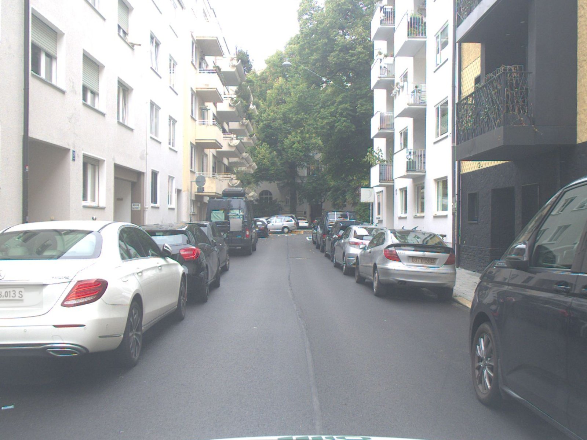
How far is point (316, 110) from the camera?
41.6 meters

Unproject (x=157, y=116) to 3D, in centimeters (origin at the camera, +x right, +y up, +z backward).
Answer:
(-598, 437, -2609)

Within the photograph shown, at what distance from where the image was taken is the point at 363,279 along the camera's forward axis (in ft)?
50.7

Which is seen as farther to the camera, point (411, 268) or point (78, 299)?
point (411, 268)

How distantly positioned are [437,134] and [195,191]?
51.4 ft

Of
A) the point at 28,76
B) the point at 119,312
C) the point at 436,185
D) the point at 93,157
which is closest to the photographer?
the point at 119,312

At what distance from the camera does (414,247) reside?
12.8 metres

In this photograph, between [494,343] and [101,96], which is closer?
[494,343]

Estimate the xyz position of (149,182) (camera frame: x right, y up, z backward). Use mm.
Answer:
(-5881, 1458, -24282)

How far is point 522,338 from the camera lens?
4.56m

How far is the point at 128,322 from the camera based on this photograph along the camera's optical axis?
5.81 metres

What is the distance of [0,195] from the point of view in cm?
1202

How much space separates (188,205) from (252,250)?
282 inches

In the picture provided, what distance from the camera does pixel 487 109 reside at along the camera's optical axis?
42.4 feet

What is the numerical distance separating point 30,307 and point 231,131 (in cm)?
4834

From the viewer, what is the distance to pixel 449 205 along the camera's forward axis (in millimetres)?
21003

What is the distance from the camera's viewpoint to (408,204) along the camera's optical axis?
2774cm

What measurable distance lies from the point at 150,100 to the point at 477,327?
69.2 feet

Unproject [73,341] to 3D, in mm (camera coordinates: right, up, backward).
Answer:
(-1905, -999, -5127)

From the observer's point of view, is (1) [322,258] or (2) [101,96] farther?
(1) [322,258]

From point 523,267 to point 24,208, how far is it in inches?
562

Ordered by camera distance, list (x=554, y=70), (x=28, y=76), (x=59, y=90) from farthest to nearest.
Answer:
(x=59, y=90), (x=28, y=76), (x=554, y=70)

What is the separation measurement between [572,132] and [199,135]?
2488 cm
